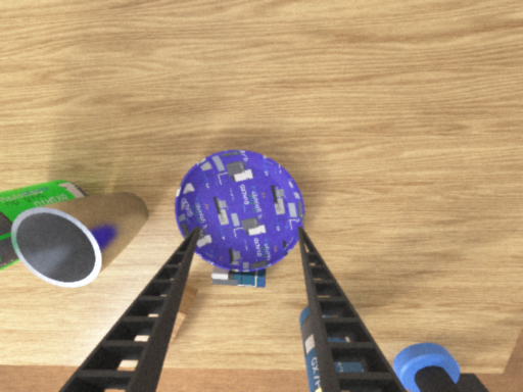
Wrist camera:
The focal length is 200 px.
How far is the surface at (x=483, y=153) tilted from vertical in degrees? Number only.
90
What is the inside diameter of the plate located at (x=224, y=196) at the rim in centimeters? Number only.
15.6
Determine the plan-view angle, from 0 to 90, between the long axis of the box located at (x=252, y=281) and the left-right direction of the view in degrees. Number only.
2
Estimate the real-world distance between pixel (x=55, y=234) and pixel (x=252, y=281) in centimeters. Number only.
23.1
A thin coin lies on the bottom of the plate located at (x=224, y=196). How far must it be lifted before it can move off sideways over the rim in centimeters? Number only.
1.7
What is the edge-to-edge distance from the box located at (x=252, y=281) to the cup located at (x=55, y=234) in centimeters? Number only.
10.8
